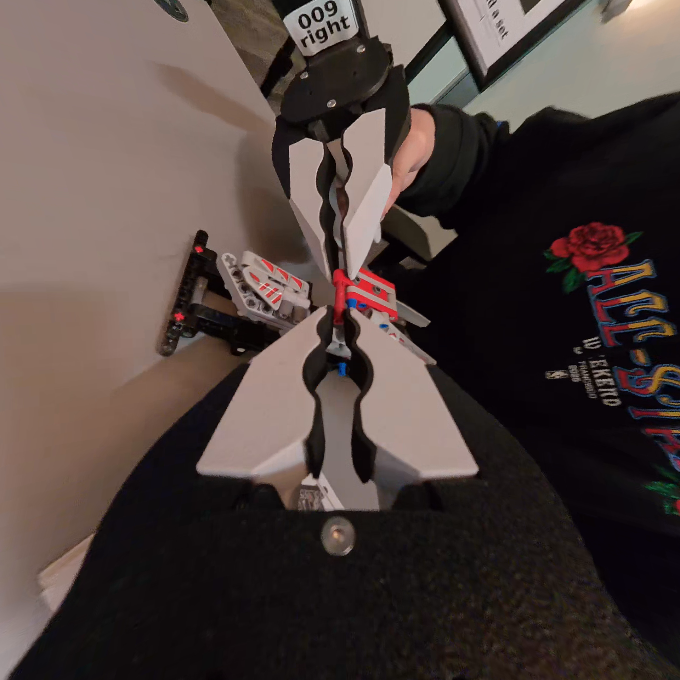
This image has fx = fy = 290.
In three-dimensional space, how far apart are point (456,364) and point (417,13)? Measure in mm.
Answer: 3085
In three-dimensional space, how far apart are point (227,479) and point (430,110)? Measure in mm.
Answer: 300
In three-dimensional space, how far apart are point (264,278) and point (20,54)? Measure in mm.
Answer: 196
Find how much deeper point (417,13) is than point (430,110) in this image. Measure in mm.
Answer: 1900
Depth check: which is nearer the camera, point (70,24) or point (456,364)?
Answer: point (70,24)
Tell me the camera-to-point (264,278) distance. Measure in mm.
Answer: 141
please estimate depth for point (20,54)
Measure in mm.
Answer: 162
